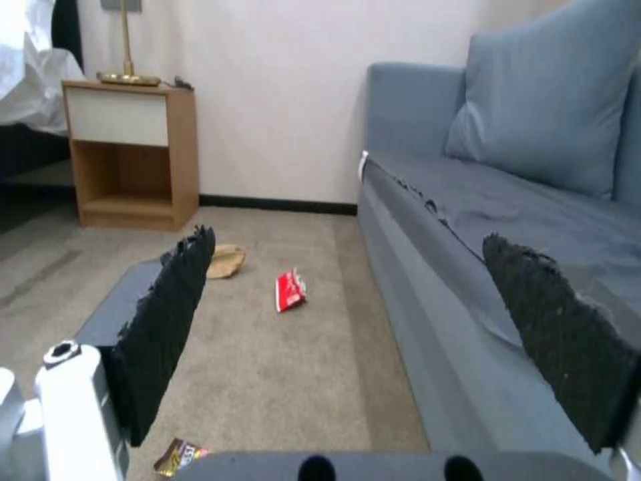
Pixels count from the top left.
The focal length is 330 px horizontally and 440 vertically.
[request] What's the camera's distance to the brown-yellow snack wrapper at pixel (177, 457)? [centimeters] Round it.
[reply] 55 centimetres.
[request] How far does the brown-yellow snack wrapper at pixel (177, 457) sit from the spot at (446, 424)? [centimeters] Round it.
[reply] 46 centimetres.
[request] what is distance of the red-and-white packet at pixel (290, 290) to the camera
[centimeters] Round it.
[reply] 102 centimetres.
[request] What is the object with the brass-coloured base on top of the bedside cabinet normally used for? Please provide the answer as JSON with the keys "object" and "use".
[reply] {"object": "lamp", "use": "lighting a room"}
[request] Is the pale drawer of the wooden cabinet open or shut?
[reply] Shut
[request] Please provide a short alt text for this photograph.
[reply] Robot gripper above litter on a carpeted floor beside a sofa
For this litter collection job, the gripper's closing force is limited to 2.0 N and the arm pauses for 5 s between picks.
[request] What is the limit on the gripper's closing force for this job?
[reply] 2.0 N
